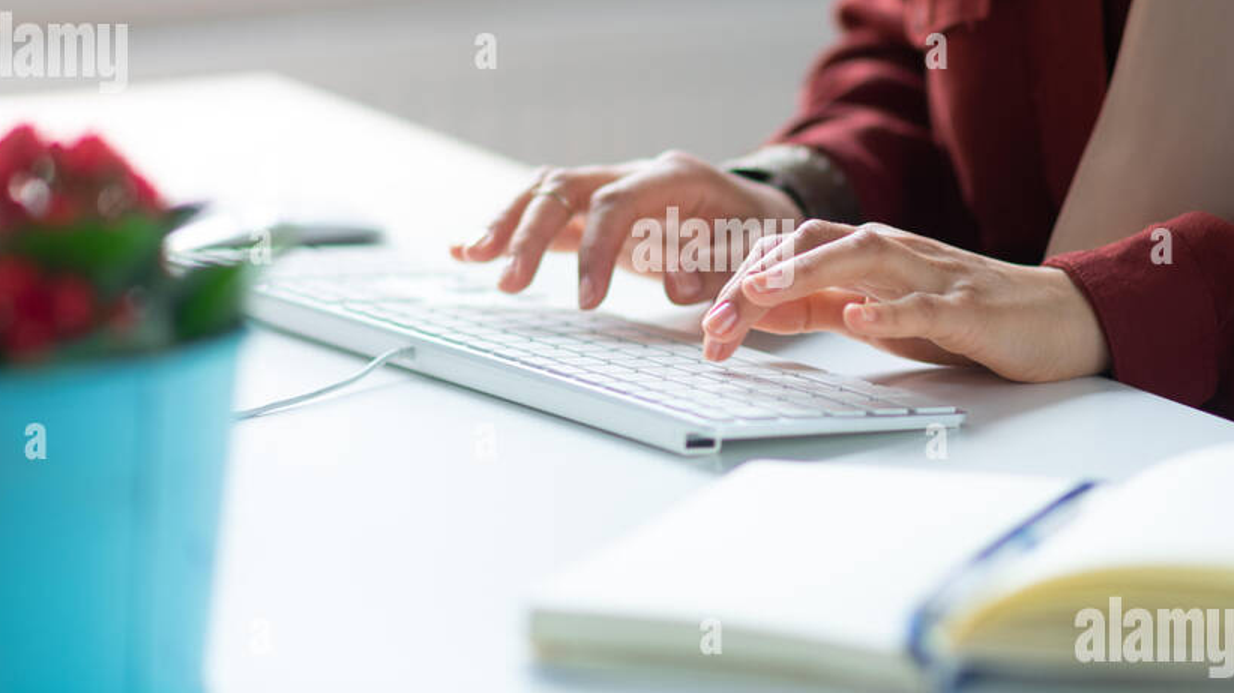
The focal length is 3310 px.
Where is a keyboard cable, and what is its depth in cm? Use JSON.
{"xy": [328, 387], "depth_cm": 115.9}
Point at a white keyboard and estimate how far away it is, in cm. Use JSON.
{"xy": [584, 362], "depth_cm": 115.2}
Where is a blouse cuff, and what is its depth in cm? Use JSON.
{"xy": [1153, 309], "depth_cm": 117.8}
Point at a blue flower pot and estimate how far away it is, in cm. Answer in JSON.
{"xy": [36, 536], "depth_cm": 83.9}
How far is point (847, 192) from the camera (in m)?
1.511
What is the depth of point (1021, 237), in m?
1.547
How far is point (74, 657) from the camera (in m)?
0.857
